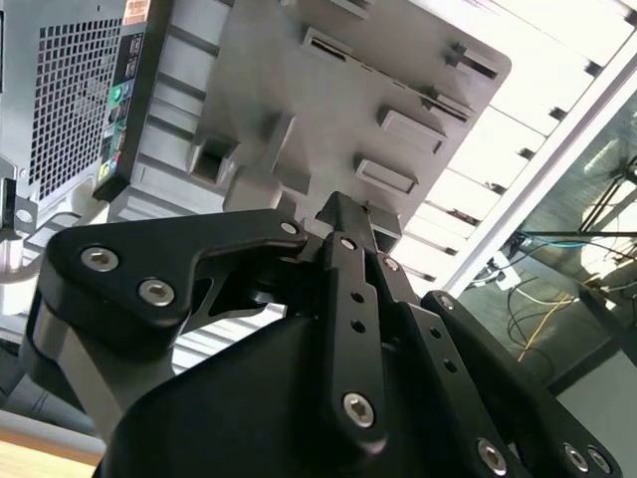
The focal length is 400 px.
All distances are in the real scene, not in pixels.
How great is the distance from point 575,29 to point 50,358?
384mm

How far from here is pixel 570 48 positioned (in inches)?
12.14

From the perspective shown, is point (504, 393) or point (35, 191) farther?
point (35, 191)

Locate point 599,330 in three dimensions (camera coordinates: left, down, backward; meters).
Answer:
(-1.107, 0.369, -1.527)

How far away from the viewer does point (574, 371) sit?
1.63 metres

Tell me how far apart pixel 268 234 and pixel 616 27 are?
347mm

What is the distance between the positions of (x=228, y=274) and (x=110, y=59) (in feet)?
0.77

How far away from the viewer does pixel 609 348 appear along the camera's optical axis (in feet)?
5.03

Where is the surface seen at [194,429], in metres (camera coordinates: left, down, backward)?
(0.018, 0.028, -0.057)

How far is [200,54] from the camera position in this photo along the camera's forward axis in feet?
1.05

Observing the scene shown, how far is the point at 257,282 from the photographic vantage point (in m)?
0.11

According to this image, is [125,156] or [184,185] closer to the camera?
[125,156]

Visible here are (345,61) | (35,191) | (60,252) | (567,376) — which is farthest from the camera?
(567,376)

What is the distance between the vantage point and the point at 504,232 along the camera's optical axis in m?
0.40

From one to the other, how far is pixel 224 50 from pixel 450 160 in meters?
0.21

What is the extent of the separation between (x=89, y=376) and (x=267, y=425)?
34 millimetres

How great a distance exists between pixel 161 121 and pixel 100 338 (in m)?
0.32

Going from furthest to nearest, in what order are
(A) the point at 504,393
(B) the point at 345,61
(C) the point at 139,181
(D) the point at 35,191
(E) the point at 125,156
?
1. (C) the point at 139,181
2. (E) the point at 125,156
3. (B) the point at 345,61
4. (D) the point at 35,191
5. (A) the point at 504,393

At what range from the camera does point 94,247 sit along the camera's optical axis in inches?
3.03

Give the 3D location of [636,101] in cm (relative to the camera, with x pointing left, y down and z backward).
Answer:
(-89.3, -37.7, -109.0)

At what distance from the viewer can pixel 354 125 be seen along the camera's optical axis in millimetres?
339

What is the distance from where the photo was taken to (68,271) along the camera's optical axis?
6.9cm

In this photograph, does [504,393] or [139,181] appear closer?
[504,393]
